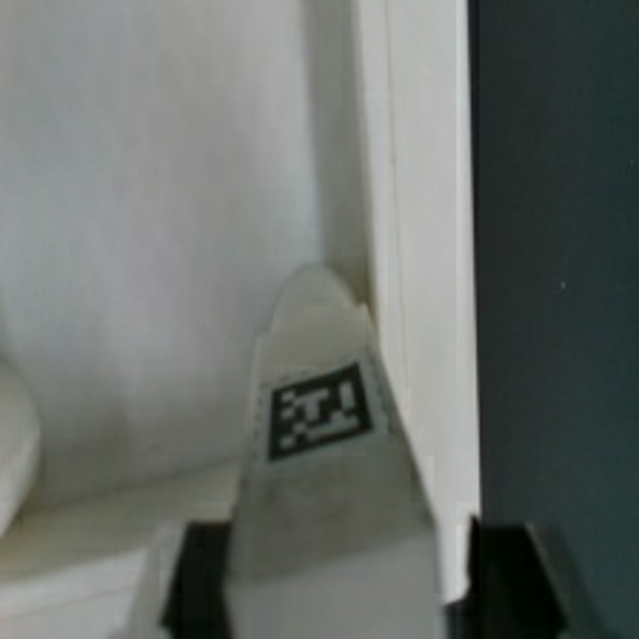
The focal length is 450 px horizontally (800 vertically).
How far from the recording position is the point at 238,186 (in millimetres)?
148

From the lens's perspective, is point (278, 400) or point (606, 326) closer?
point (278, 400)

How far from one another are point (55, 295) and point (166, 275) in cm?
3.7

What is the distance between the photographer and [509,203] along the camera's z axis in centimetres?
15.5

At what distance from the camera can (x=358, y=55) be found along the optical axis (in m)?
0.12

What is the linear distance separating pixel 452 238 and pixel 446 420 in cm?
3.1

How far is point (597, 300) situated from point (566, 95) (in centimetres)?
4.4

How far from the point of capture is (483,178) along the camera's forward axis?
15.3 centimetres

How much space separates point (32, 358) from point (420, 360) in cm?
13.0

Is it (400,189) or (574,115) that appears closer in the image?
(400,189)

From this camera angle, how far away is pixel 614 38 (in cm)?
14.7

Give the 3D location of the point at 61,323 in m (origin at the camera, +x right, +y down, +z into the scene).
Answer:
(-0.089, 0.002, 0.153)

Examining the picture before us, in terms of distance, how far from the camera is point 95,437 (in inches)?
6.32

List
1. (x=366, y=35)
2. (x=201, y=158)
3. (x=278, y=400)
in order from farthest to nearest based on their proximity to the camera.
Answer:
(x=201, y=158), (x=366, y=35), (x=278, y=400)

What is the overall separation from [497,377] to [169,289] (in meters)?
0.12

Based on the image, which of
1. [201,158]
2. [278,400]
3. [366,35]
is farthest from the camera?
[201,158]

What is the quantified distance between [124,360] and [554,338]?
0.501ft

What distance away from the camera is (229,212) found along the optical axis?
0.15 metres

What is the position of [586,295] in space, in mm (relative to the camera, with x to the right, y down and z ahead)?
(93, -4, 161)

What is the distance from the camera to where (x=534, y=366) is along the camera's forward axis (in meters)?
0.17

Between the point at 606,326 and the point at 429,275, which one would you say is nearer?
the point at 429,275

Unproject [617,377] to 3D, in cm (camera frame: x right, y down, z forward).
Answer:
(10.8, 1.3, 16.7)

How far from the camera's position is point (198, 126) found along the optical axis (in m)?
0.14
